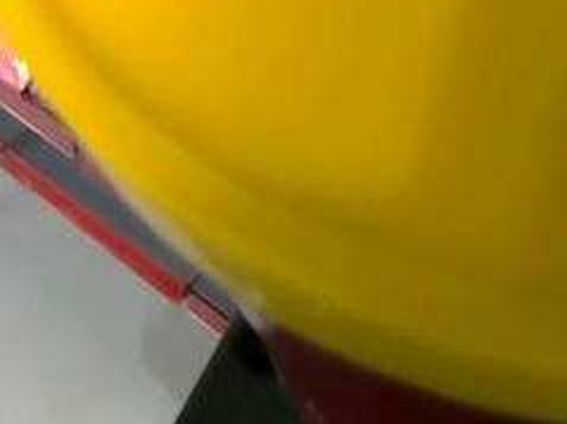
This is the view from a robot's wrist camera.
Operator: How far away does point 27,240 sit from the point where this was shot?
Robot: 1.47 m
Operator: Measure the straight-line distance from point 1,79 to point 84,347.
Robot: 0.56 m
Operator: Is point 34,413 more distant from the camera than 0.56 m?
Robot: Yes
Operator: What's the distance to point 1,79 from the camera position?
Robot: 0.95 m
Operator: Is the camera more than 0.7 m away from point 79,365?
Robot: Yes
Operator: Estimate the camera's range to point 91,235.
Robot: 1.36 m
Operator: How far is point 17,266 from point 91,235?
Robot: 0.18 m
